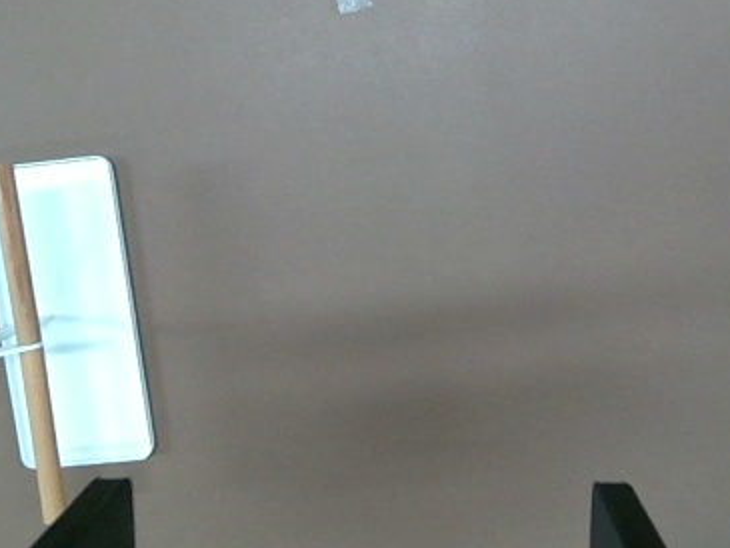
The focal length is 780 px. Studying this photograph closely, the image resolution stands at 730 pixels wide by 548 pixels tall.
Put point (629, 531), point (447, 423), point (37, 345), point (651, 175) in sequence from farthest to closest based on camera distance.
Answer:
point (447, 423) → point (651, 175) → point (37, 345) → point (629, 531)

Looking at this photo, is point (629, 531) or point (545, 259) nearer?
point (629, 531)

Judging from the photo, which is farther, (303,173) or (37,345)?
(303,173)

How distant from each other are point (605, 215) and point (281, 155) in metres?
0.246

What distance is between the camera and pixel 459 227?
1.897ft

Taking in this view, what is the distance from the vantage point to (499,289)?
0.584 meters

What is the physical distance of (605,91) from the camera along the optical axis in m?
0.549

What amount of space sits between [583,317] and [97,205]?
378 mm

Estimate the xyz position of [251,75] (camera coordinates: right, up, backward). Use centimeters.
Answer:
(-8.5, 14.9, -57.4)

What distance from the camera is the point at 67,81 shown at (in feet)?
1.933

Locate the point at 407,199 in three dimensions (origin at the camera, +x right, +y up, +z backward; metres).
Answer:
(0.032, 0.057, -0.579)

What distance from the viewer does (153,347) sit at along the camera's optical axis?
0.620m

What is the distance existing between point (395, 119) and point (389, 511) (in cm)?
30.5

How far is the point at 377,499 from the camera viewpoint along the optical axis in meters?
0.624

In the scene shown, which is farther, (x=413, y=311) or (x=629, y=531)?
(x=413, y=311)

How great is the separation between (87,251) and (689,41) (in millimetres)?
477

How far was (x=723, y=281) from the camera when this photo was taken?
0.565 m

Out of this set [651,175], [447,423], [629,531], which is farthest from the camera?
[447,423]

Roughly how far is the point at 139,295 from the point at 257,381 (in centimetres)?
11.3

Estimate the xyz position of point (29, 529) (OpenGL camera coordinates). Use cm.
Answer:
(-26.9, -20.3, -65.8)

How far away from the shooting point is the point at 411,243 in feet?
1.917

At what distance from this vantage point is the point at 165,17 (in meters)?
0.573

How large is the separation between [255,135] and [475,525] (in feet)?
1.136
